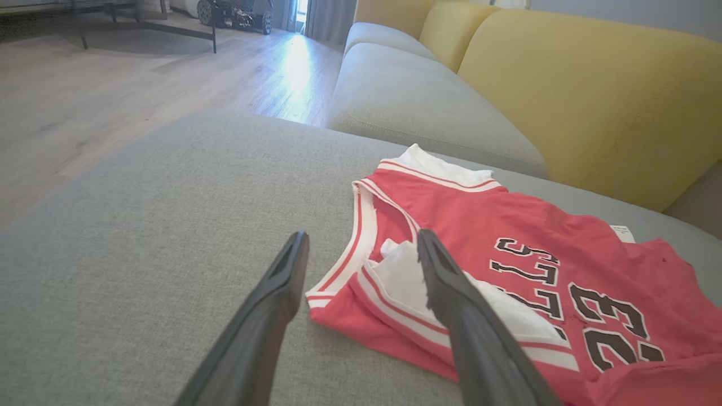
* **camera depth of point [548, 61]:** 82.6cm
* **point [352, 340] / the jersey near [507, 265] distance:** 16.9cm
* **camera-nearest of point [352, 340] and the jersey near [507, 265]:** point [352, 340]
* **point [465, 198] camera distance:** 32.8cm
* **point [65, 99] z-depth:** 103.0cm
* **greater camera distance (point [84, 255], point [78, 107]):** point [78, 107]
